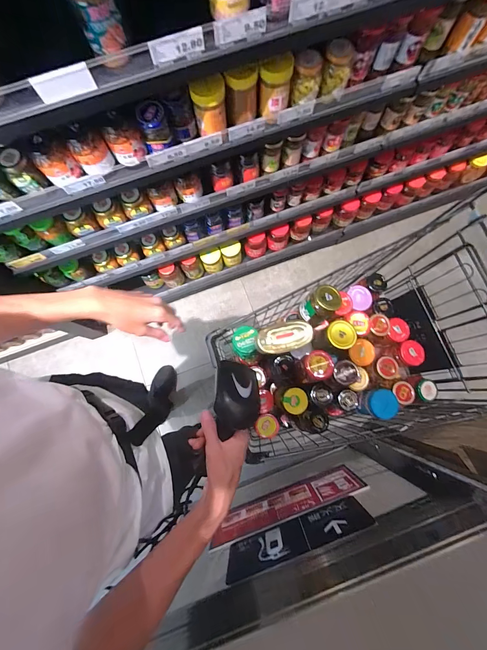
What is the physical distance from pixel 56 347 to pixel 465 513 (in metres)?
1.57

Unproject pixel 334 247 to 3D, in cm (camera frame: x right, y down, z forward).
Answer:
(46.2, -39.6, 147.7)

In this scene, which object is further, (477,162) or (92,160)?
(477,162)

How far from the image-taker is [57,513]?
0.25 m

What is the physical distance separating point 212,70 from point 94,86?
0.674 ft

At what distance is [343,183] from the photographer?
1.06 metres

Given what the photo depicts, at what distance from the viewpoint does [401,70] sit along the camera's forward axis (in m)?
0.68

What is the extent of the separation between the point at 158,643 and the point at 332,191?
49.55 inches

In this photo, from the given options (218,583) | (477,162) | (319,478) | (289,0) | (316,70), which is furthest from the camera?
(477,162)

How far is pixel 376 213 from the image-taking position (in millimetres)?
1282

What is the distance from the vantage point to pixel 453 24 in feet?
2.05

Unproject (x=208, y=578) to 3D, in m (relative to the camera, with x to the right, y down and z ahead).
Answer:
(-0.068, 0.494, 0.564)

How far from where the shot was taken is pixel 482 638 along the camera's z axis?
12.10 inches

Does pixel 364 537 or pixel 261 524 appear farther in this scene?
pixel 261 524

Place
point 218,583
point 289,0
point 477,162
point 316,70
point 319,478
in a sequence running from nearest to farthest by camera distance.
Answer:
point 289,0 < point 218,583 < point 316,70 < point 319,478 < point 477,162

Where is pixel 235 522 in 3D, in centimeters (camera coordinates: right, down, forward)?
(-2.0, 52.3, 76.7)

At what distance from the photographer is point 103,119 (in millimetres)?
583

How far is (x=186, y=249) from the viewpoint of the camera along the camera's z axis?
1.11 meters

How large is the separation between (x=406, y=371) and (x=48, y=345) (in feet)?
4.88

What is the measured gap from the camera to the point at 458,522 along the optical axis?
0.46 m

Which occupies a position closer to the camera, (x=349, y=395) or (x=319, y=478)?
(x=349, y=395)

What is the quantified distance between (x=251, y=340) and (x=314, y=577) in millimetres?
470

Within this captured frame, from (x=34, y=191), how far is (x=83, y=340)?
3.079 feet
